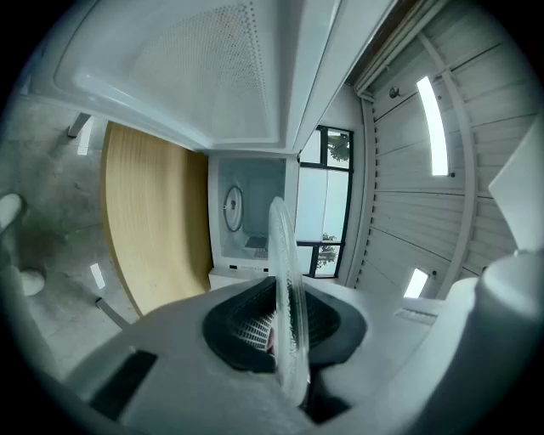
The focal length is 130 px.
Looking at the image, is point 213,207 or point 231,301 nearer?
point 231,301

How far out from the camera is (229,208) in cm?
44.8

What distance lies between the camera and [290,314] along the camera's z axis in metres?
0.08

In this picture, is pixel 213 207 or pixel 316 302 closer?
pixel 316 302

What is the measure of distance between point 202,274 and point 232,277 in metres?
0.09

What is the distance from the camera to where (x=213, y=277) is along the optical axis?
0.32 metres

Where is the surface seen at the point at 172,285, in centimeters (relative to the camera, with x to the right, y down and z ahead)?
(-21.1, 14.1, 20.8)

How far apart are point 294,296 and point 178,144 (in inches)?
11.36

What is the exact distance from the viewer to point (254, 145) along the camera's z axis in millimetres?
245

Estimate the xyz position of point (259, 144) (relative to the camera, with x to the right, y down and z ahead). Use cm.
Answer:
(-2.8, -15.1, 24.2)

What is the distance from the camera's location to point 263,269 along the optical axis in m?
0.36

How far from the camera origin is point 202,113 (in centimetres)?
12.5

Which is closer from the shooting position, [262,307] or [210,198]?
[262,307]

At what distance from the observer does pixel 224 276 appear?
0.33 metres

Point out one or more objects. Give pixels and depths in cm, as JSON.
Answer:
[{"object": "plate", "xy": [286, 281], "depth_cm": 9.4}]

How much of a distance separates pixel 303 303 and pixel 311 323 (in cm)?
1.5

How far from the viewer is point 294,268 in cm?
9.7
